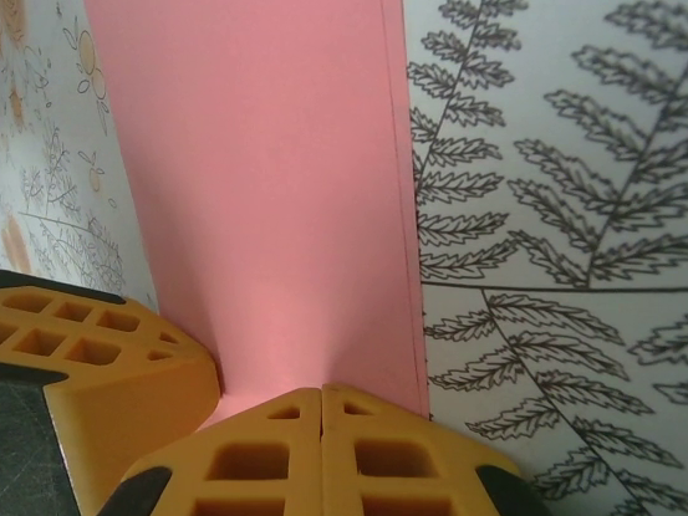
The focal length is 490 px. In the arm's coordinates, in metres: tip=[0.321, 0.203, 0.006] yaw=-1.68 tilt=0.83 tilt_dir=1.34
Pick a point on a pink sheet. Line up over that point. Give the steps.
Pink sheet: pixel (251, 52)
Where the gripper would land: (330, 407)
Error right in the image ≈ -0.020 m
Error up in the image ≈ 0.064 m
Image right, in the arm's axes = (cos(yaw), sin(yaw)) = (cos(-1.68), sin(-1.68)) = (-0.109, -0.994)
Image up, in the arm's axes = (-sin(yaw), cos(yaw)) = (0.994, -0.109)
Move = error right · image right + error up · image up = -0.020 · (-0.109, -0.994) + 0.064 · (0.994, -0.109) = (0.066, 0.013) m
Target = tip + move = (0.321, 0.203) + (0.066, 0.013) = (0.387, 0.216) m
Distance to move = √(0.066² + 0.013²) = 0.067 m
Lined up before the move (within 0.02 m)? 0.067 ≥ 0.02, so no
